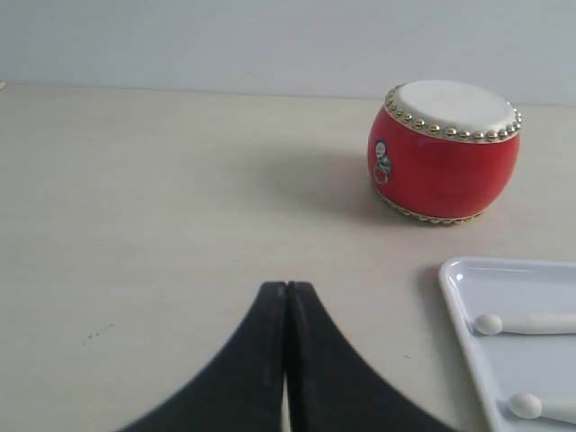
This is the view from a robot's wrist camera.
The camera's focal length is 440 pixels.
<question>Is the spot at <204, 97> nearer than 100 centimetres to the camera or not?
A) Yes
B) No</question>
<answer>A</answer>
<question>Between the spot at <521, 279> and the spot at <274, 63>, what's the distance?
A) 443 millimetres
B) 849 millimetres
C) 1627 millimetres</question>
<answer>A</answer>
